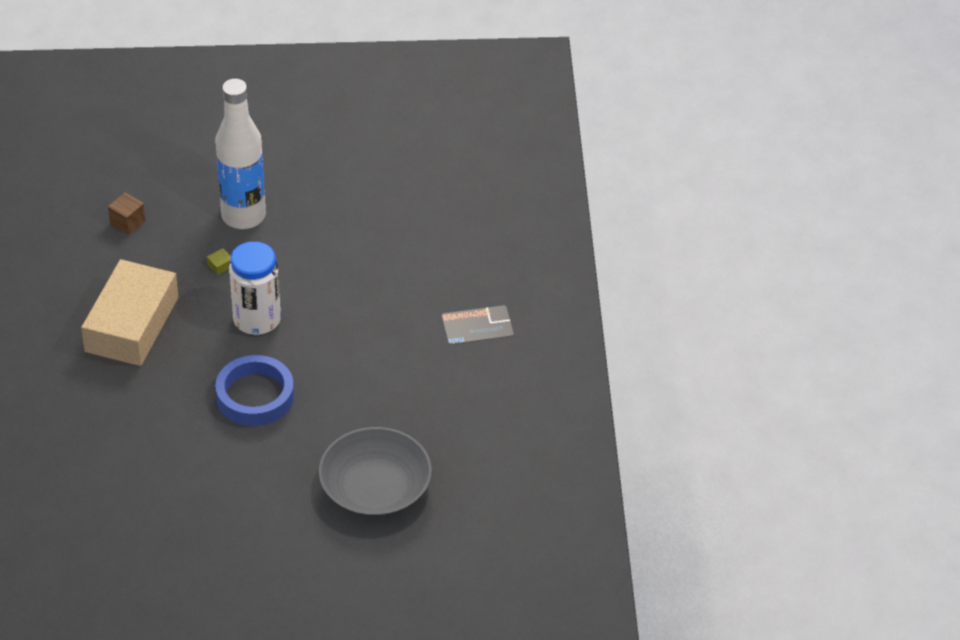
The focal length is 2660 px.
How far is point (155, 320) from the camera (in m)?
3.429
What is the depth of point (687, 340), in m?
4.577
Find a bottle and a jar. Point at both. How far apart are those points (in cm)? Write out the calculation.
Bottle: pixel (239, 161), depth ≈ 349.3 cm
Jar: pixel (255, 288), depth ≈ 338.5 cm
Offset across the image ≈ 17.1 cm
Depth offset = 349.3 - 338.5 = 10.8 cm
Straight-line distance = sqrt(offset across the image^2 + depth offset^2) = sqrt(17.1^2 + 10.8^2) = 20.2 cm
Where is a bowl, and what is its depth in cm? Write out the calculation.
Location: (375, 470)
Edge pixels: (319, 471), (430, 471)
Size in pixels = 430 - 319 = 111 px
Actual size ≈ 13.6 cm
Depth = focal length * actual size / size in pixels = 2660 * 13.6 / 111 = 325.9 cm
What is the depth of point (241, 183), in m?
3.523
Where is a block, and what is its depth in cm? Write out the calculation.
Location: (126, 213)
Edge pixels: (110, 204), (142, 223)
Size in pixels = sqrt((142 - 110)^2 + (223 - 204)^2) = 37 px
Actual size ≈ 5.0 cm
Depth = focal length * actual size / size in pixels = 2660 * 5.0 / 37 = 359.5 cm
